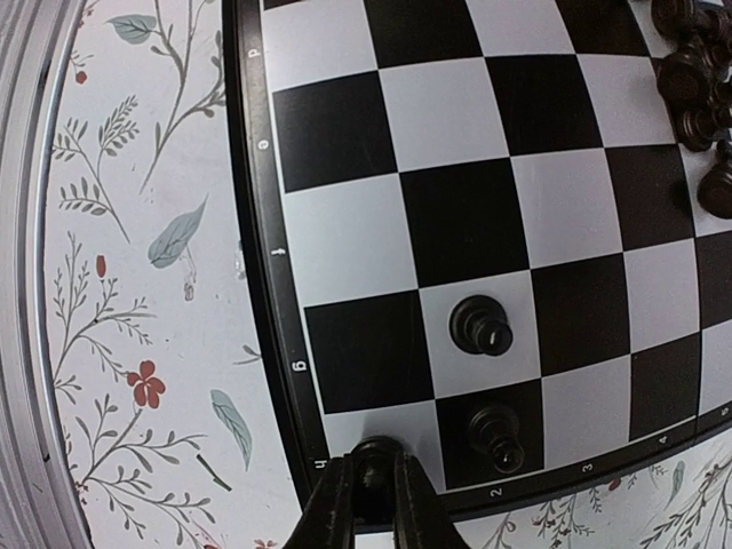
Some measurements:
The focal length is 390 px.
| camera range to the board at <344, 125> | 103 mm |
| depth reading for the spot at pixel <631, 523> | 117 mm |
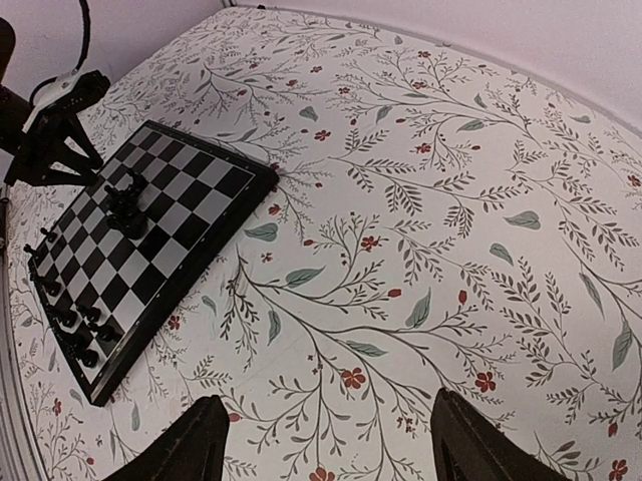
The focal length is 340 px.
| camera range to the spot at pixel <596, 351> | 180 mm |
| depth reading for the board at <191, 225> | 306 mm |
